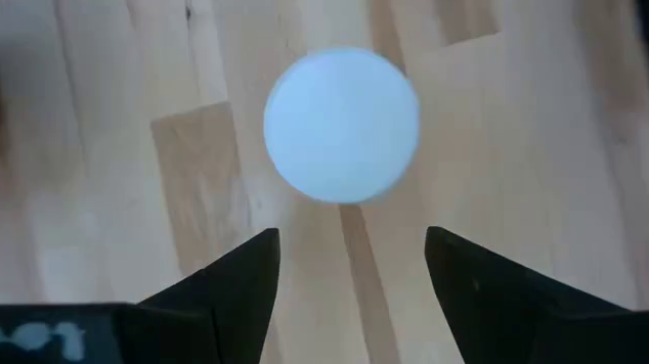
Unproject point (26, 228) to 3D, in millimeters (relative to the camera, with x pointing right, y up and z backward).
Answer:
(-183, -29, -201)

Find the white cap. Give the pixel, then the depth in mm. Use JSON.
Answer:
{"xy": [343, 125], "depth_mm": 105}

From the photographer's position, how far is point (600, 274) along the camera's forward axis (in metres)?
0.15

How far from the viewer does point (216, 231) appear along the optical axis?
7.22 inches

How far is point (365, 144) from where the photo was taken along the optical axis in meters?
0.10

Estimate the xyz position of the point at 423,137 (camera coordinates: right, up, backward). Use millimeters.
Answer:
(49, 22, -165)

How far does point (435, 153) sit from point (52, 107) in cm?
22.4

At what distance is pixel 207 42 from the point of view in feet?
0.60

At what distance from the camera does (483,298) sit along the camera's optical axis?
72mm

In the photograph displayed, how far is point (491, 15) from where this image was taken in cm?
15.9

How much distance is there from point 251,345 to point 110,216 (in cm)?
15.9

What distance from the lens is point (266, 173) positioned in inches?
7.06

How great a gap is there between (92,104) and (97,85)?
0.01m

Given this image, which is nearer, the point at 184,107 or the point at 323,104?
the point at 323,104

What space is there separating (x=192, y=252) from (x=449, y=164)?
0.480 ft

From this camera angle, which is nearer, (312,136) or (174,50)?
(312,136)

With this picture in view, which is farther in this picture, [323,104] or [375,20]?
[375,20]

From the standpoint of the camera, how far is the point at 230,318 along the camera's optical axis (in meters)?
0.07
